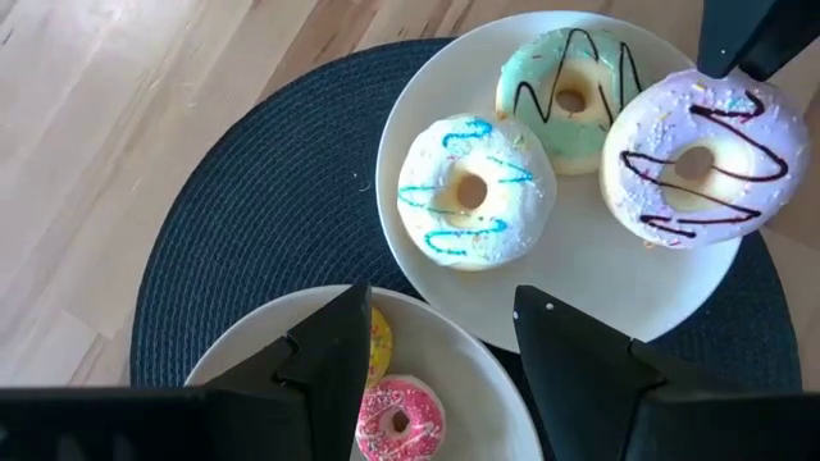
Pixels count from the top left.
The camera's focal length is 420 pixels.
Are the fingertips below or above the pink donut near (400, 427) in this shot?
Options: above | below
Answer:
above
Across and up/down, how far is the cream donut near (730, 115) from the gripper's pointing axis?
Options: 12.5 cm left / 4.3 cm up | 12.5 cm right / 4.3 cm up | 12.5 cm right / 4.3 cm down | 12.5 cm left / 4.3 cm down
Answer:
12.5 cm right / 4.3 cm up
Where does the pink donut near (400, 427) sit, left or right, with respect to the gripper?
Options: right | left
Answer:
left
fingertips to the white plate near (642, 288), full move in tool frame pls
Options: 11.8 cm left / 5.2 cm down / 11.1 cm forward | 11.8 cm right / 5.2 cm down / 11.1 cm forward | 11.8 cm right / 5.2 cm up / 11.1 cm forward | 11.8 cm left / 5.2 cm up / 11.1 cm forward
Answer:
11.8 cm right / 5.2 cm down / 11.1 cm forward
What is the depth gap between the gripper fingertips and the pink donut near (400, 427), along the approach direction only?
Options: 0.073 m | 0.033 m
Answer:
0.073 m
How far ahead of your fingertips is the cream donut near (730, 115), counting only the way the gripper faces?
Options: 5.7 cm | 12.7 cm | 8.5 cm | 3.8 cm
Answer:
8.5 cm
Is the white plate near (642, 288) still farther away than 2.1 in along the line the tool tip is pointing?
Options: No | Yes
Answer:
Yes
